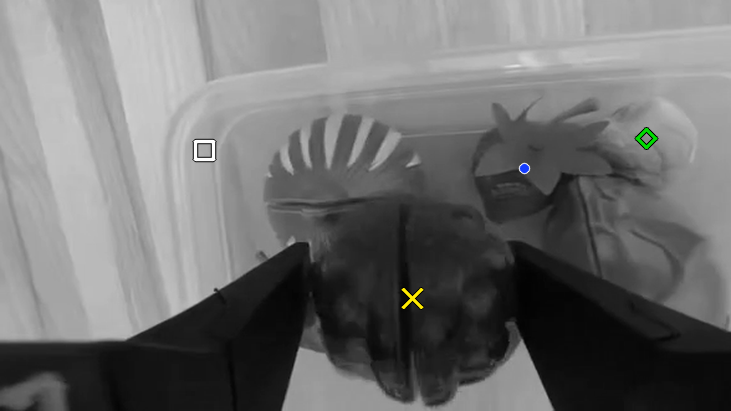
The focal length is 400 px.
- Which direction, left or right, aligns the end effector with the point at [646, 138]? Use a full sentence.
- In this image, the point at [646, 138] sits on the gripper's right.
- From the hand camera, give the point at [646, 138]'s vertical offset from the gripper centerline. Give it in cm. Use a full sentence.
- Measured in the wrist cam image, the point at [646, 138]'s vertical distance from the end effector's aim line is 2.9 cm up.
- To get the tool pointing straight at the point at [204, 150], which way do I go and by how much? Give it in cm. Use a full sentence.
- The horizontal and vertical correction to target the point at [204, 150] is 7.9 cm left and 1.1 cm up.
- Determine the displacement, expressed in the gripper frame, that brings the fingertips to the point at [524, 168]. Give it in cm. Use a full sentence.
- My fingers reach the point at [524, 168] once I move 3.6 cm right, 2.0 cm up and 1.9 cm forward.
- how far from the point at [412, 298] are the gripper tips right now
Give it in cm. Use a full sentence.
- Right now, the point at [412, 298] is 2.6 cm from the gripper tips.
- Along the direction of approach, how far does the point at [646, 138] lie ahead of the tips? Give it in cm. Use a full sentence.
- Along where the gripper points, the separation between its tips and the point at [646, 138] is 1.7 cm.
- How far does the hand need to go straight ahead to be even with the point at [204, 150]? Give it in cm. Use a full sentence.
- In the gripper's forward direction, the gap from the tips to the point at [204, 150] measures 7.0 cm.
